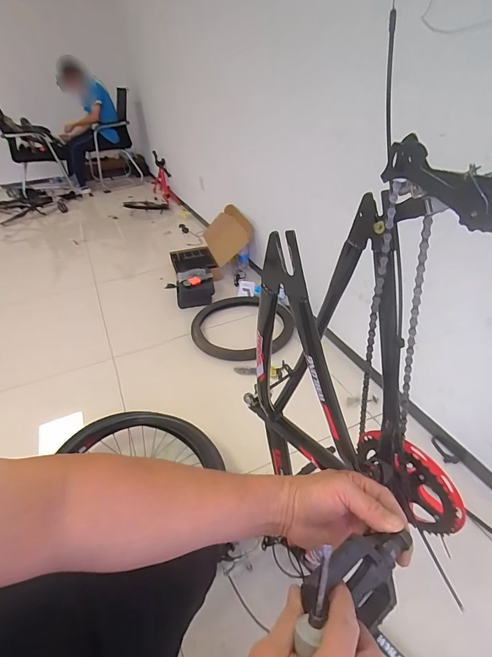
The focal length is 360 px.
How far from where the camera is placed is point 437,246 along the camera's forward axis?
2.643 feet

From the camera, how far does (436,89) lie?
56.5cm

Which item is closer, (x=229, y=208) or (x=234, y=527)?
(x=234, y=527)

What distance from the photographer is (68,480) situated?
11.54 inches

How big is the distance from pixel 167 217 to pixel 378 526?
8.979ft

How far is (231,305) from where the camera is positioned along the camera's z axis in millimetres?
1822

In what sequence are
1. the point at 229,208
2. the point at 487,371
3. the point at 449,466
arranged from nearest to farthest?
the point at 487,371, the point at 449,466, the point at 229,208

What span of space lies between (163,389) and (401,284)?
1.33 meters

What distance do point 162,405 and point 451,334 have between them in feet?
3.83

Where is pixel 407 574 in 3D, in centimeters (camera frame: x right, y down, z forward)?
(38.8, 59.1, 86.4)

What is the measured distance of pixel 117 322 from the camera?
85.44 inches

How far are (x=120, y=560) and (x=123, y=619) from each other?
20.4 centimetres

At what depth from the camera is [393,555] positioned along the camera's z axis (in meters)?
0.33

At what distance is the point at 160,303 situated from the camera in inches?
81.20

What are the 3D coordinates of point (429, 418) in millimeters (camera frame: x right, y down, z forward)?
(566, 276, 1107)

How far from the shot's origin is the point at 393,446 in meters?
0.48

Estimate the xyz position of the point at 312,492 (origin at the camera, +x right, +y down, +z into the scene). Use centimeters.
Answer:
(6.9, 17.0, 37.2)

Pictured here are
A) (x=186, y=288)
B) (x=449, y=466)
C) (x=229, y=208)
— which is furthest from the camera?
(x=229, y=208)

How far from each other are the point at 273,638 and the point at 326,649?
0.04 m

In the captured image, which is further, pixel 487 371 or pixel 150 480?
pixel 487 371

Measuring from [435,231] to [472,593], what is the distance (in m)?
0.83

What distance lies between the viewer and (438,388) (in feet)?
3.42

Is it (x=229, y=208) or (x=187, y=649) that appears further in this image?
(x=229, y=208)
